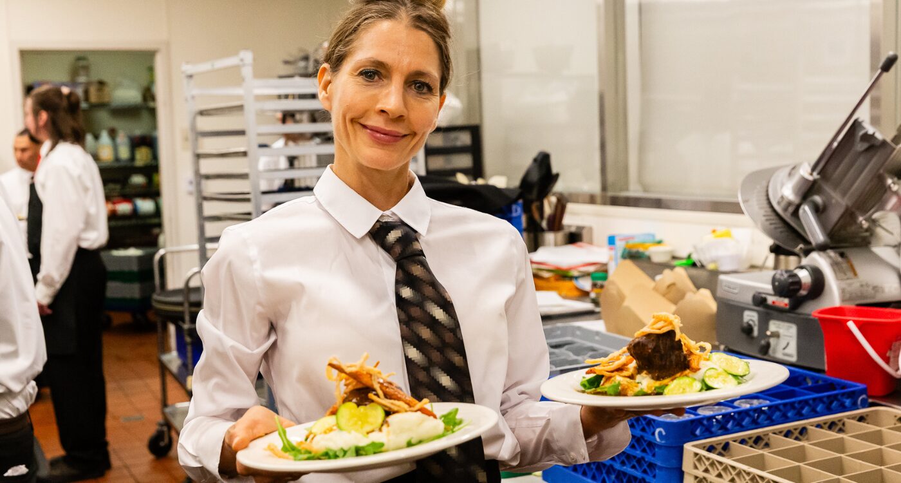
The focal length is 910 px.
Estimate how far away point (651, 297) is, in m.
2.609
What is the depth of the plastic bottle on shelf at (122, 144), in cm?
895.3
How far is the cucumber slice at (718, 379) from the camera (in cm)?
135.9
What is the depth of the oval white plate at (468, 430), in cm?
100.1
